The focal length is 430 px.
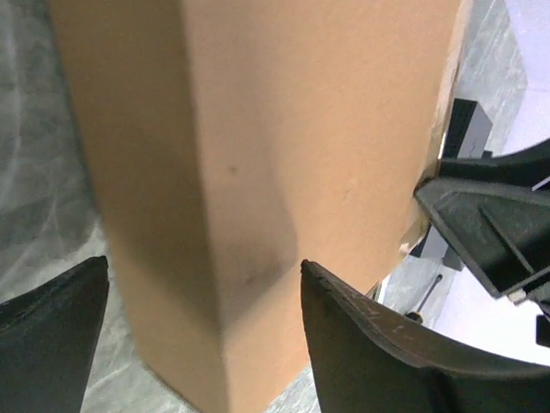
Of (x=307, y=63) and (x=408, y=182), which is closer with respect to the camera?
(x=307, y=63)

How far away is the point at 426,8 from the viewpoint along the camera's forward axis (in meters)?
0.187

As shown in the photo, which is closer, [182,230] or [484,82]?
[182,230]

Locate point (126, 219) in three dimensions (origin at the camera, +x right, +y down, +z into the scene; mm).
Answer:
(-52, 5, 147)

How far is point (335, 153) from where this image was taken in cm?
16.2

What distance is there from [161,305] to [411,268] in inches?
16.68

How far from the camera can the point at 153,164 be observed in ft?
0.401

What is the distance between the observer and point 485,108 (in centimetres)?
56.8

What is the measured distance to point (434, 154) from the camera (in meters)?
0.252

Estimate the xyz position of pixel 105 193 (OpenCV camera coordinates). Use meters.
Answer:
(-0.061, -0.005, 0.148)

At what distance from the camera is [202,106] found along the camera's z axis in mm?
104

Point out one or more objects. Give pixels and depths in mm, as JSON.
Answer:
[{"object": "box", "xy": [248, 124], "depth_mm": 118}]

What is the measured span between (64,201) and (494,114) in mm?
609

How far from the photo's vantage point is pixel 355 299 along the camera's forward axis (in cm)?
10.7

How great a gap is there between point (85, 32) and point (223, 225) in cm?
6.7

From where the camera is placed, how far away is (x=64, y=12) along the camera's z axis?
0.119m

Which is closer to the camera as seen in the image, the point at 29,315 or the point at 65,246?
the point at 29,315

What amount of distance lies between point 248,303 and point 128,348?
0.083 m
